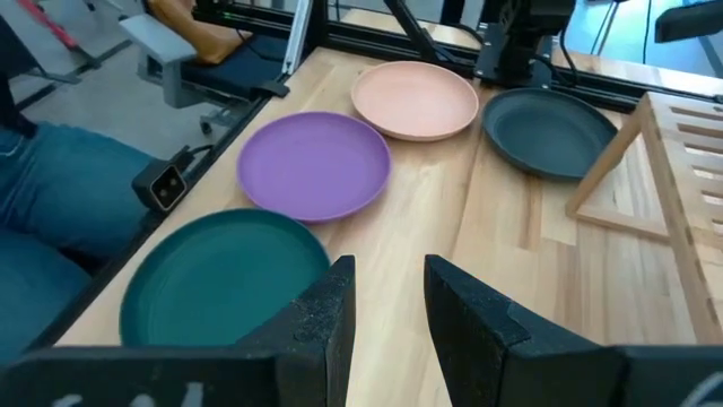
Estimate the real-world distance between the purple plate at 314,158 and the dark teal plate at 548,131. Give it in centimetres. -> 35.3 cm
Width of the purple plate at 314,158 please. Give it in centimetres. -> 19.8 cm
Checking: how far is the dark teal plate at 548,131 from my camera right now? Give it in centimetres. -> 54.7 cm
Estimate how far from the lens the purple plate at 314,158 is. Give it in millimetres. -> 504 mm
